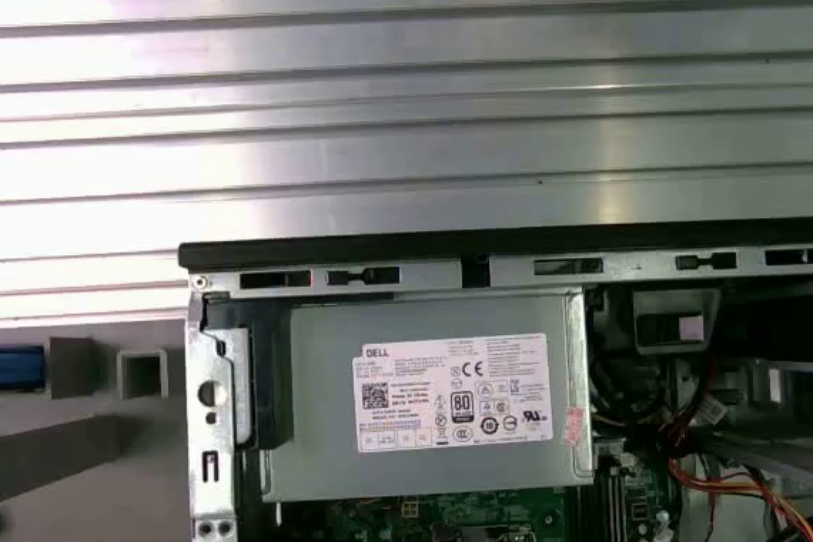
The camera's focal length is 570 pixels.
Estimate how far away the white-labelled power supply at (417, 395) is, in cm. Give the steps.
Real size ≈ 11.6 cm
Endpoints: (291, 403), (585, 386)
Size in the image = √((585 − 291)² + (403 − 386)²) = 294 px
Depth = focal length × real size / size in the image = 570 × 11.6 / 294 = 22.5 cm
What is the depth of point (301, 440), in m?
0.220
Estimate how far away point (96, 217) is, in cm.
37.8
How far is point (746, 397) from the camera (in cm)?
37.0
